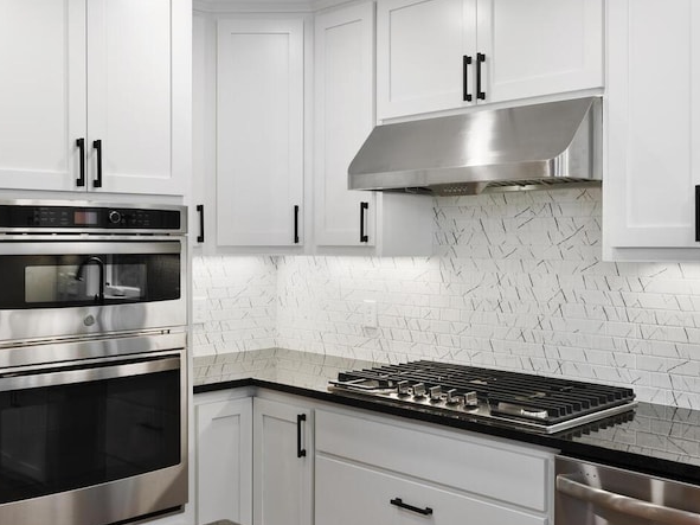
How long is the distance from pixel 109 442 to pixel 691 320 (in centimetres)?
200

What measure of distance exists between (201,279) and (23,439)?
1450mm

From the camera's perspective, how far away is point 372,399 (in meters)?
2.80

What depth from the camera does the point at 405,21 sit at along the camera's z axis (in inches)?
125

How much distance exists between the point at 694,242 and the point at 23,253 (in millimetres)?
2043

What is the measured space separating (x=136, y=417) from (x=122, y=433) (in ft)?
0.25

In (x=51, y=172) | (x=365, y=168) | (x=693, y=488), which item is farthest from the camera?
(x=365, y=168)

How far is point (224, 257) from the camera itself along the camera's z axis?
12.7 ft

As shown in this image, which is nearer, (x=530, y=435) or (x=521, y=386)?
(x=530, y=435)

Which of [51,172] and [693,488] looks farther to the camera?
[51,172]

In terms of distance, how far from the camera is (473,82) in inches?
115

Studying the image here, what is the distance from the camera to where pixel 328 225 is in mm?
3494

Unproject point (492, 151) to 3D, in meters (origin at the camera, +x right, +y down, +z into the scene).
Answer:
(0.49, -0.38, 2.71)

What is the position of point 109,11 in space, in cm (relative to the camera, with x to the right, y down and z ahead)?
(-82, -86, 270)

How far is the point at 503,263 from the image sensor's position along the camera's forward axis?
319 cm

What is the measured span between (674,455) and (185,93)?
6.60 ft

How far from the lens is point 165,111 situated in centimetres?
285

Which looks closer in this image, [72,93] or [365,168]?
[72,93]

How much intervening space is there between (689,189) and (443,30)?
1.14 m

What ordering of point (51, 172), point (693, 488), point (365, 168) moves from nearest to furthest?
point (693, 488)
point (51, 172)
point (365, 168)

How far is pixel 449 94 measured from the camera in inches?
118

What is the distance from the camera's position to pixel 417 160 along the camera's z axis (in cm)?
293

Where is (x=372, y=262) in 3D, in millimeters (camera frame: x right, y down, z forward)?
(105, 0, 3708)
